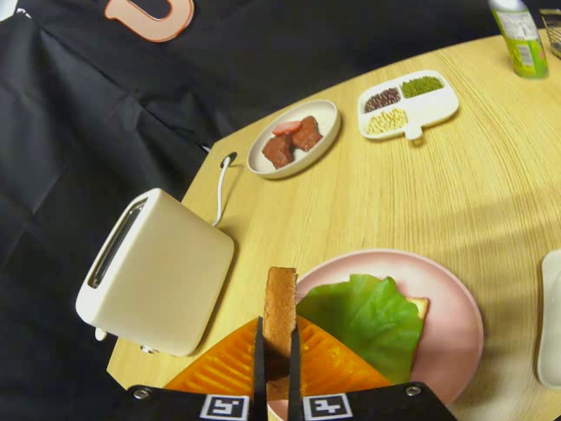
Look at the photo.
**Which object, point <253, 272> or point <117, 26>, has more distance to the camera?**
Probably point <117, 26>.

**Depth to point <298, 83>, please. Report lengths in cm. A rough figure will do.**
72 cm.

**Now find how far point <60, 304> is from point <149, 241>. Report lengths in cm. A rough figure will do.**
approx 71 cm

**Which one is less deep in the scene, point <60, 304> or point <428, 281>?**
I'd say point <428, 281>.

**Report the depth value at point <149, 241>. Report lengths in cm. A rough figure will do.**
Close to 30 cm.

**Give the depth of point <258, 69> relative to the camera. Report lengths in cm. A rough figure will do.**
Approximately 71 cm.

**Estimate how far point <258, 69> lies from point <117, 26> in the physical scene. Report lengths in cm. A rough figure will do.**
56 cm

